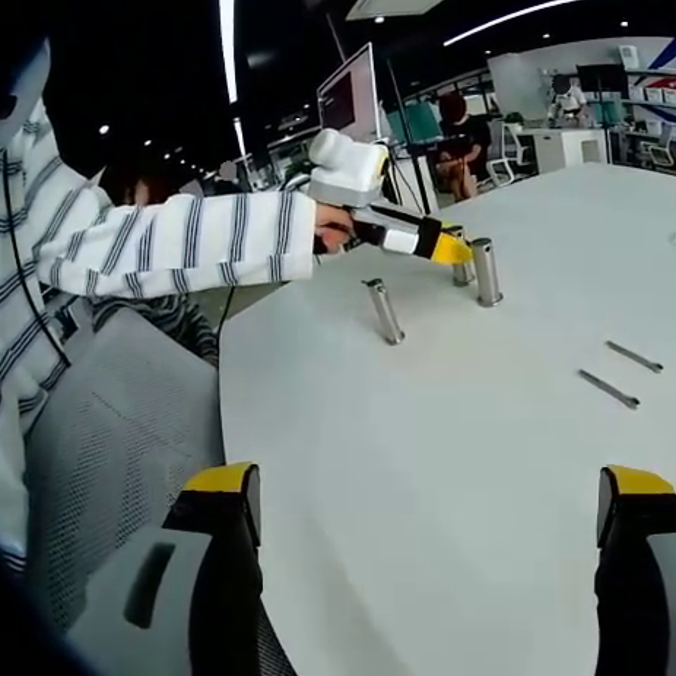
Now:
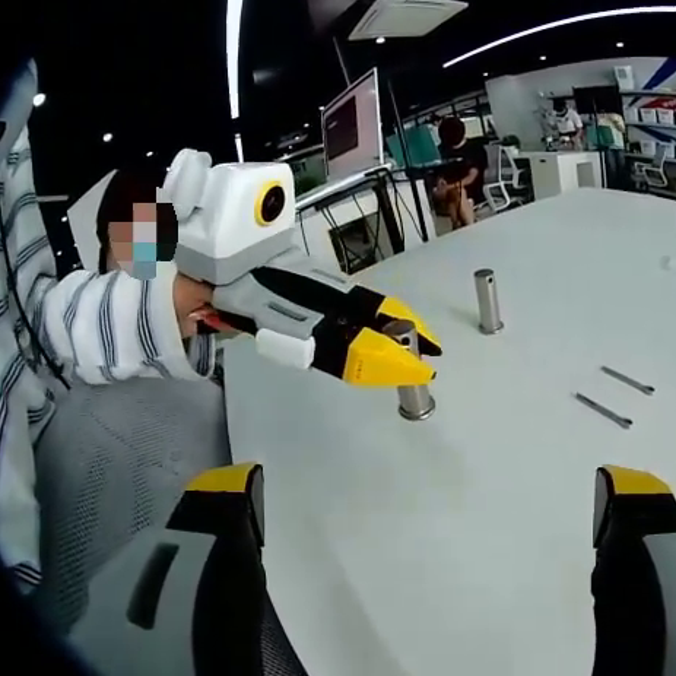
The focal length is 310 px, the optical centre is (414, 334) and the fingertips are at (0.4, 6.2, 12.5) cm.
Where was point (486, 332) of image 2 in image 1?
[485, 304]
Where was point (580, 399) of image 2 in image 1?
[584, 376]
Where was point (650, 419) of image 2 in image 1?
[657, 399]
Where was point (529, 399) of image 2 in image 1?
[529, 375]
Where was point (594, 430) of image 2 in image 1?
[599, 410]
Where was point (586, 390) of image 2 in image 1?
[590, 366]
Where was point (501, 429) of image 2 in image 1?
[501, 407]
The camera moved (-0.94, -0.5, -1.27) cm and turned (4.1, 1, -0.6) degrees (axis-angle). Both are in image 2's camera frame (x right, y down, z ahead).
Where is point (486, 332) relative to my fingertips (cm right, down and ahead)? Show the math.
Match in image 1: (485, 304)
Lens distortion: small
With the camera's turn undone = (485, 304) rotated by (-4.1, -1, 0.6) degrees = (479, 327)
Disparity in x = 479 - 486 = -7 px, too small to triangulate
Depth by eye ≈ 31.1 cm
Right of the camera ≈ 7.4 cm
Down from the camera ≈ -0.2 cm
Offset = (right, down, depth) - fingertips = (7.4, -0.2, 31.1) - (0.4, 6.2, 12.5) = (7.0, -6.4, 18.6) cm
Is that point where the fingertips would close? no
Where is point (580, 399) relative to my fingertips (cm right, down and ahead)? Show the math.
Match in image 1: (584, 376)
Lens distortion: too large to triangulate
Depth by eye ≈ 21.1 cm
Right of the camera ≈ 12.8 cm
Down from the camera ≈ 5.0 cm
Offset = (right, down, depth) - fingertips = (12.8, 5.0, 21.1) - (0.4, 6.2, 12.5) = (12.4, -1.2, 8.6) cm
Is that point where the fingertips would close? no
